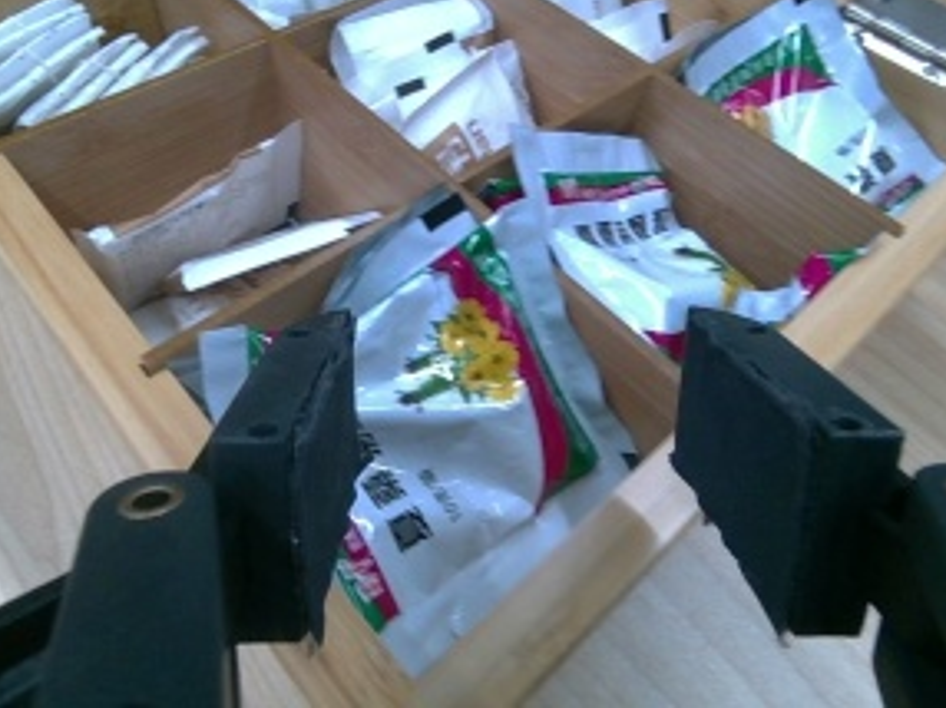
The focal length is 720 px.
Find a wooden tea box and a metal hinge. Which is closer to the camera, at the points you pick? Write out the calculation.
Wooden tea box: at (87, 170), depth ≈ 16.9 cm
Metal hinge: at (911, 28), depth ≈ 20.6 cm
Compare the depths: 16.9 < 20.6
Closer: wooden tea box
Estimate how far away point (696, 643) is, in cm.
17.5
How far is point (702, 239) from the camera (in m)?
0.20
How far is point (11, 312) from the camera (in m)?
0.22
